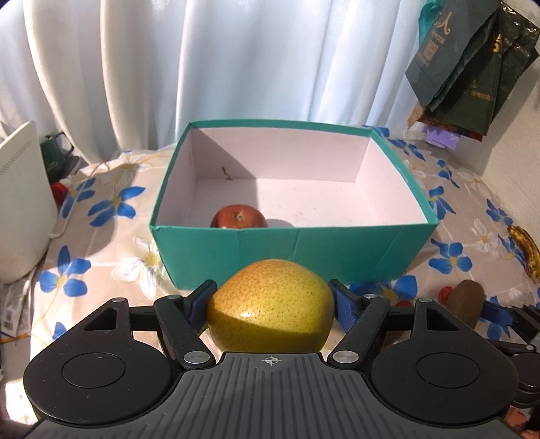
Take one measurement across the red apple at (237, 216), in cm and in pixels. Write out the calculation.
Physical span: about 5.7 cm
Opposite edges: (214, 216), (264, 216)
Span in pixels = 264 - 214 = 50 px
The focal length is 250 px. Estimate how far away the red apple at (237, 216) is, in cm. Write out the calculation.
Depth = focal length * physical span / span in pixels = 250 * 5.7 / 50 = 28.5 cm
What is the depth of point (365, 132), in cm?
36.2
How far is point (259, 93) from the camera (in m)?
0.502
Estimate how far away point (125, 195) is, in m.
0.370
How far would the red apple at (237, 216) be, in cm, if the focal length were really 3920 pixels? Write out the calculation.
Depth = focal length * physical span / span in pixels = 3920 * 5.7 / 50 = 446.9 cm
